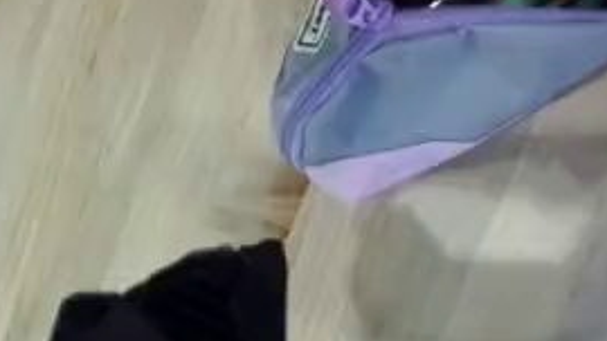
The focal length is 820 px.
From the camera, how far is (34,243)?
18.45 inches

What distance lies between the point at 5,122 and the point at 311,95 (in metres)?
0.23

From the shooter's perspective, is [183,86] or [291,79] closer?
[291,79]

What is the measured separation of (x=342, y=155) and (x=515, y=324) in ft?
0.38

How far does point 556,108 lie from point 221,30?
0.582ft

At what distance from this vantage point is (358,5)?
12.65 inches

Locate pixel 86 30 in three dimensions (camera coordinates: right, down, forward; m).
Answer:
(-0.123, -0.080, 0.466)

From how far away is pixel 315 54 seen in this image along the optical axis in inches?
13.90

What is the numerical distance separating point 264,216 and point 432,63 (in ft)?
0.46

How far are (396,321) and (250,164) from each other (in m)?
0.11

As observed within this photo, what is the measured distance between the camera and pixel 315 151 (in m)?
0.37

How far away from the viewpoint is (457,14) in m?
0.31

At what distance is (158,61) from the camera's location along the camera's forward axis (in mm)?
452

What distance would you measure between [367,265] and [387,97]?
104mm

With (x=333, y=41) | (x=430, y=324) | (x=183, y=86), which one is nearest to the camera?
(x=333, y=41)

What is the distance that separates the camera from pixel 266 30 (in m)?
0.43

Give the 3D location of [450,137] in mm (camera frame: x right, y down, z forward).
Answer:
(66, -14, 369)

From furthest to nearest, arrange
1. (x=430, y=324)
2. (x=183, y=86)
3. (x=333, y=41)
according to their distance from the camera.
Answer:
1. (x=183, y=86)
2. (x=430, y=324)
3. (x=333, y=41)

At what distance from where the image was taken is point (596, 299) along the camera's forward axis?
37.7cm

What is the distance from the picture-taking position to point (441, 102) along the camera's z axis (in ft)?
1.15

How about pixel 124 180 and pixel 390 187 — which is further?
pixel 124 180

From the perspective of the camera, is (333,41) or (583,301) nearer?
(333,41)

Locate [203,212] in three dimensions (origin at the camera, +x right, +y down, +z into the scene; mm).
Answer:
(-54, 22, 438)
